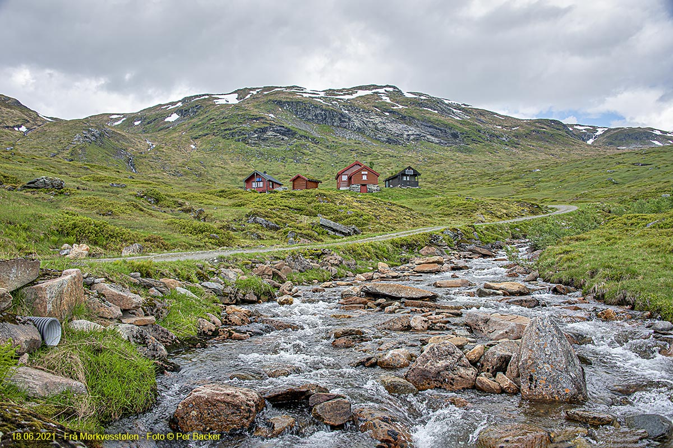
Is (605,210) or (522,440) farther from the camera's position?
(605,210)

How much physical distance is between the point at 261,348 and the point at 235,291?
723cm

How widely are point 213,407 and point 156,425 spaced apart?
1.30 m

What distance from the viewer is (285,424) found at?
826 centimetres

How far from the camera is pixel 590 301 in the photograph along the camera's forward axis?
1838cm

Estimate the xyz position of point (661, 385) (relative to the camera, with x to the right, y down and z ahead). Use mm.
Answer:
(8864, 4398, 9859)

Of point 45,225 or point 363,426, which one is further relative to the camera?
point 45,225

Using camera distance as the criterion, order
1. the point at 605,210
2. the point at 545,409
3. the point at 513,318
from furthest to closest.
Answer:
the point at 605,210 → the point at 513,318 → the point at 545,409

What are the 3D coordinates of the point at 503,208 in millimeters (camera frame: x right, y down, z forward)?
(36320, -3357, 78688)

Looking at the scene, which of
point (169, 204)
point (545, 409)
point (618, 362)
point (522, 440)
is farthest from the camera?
point (169, 204)

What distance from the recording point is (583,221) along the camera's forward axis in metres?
41.7

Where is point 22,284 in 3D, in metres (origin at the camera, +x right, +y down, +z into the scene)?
(-7.88, 1.51, 9.06)

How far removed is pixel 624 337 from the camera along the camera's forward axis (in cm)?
1327

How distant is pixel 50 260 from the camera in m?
14.8

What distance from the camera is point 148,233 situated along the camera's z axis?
31.6 meters

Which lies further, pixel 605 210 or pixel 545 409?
pixel 605 210

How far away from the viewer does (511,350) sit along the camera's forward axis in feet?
37.1

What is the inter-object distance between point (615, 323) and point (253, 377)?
47.4 ft

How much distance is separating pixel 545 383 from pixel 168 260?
19897 millimetres

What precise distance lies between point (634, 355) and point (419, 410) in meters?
8.15

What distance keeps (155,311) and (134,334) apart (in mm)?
2738

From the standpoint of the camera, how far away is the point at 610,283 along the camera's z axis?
61.3 feet

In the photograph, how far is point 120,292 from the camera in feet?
42.3
